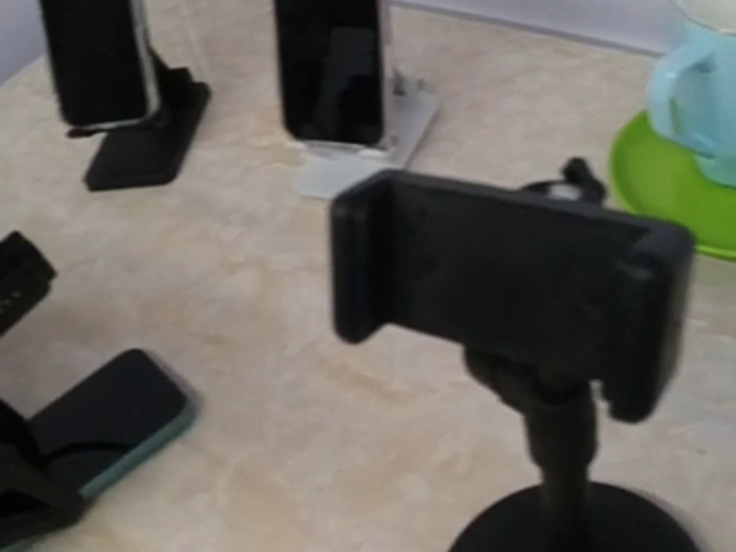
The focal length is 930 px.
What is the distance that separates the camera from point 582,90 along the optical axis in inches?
24.14

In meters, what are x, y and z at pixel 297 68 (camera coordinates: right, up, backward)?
(-0.042, 0.125, -0.554)

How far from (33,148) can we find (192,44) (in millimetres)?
162

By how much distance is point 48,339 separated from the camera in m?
0.541

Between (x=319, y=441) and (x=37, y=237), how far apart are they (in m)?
0.285

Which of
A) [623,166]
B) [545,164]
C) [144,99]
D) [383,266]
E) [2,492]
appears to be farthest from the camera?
[144,99]

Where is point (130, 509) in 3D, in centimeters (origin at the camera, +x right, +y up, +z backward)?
(-11.7, -11.4, -44.0)

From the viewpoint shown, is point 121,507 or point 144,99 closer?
point 121,507

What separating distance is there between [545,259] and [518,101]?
455 mm

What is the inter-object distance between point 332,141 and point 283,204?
0.053m

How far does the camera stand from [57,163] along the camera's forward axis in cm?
67.9

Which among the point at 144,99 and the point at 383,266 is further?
the point at 144,99

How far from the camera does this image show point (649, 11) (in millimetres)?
639

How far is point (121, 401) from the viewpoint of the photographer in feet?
1.565

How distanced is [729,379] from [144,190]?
0.399m

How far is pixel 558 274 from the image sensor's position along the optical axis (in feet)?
0.600

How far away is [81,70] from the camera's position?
606 mm

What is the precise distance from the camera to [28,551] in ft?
1.416

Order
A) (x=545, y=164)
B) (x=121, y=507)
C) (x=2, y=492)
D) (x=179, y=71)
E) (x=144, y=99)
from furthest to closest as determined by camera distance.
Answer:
1. (x=179, y=71)
2. (x=144, y=99)
3. (x=545, y=164)
4. (x=121, y=507)
5. (x=2, y=492)

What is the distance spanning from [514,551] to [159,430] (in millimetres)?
191

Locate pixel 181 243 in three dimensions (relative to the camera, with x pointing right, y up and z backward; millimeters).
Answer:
(-118, 21, -579)

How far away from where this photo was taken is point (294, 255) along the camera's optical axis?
1.805ft

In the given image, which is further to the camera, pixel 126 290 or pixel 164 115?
pixel 164 115
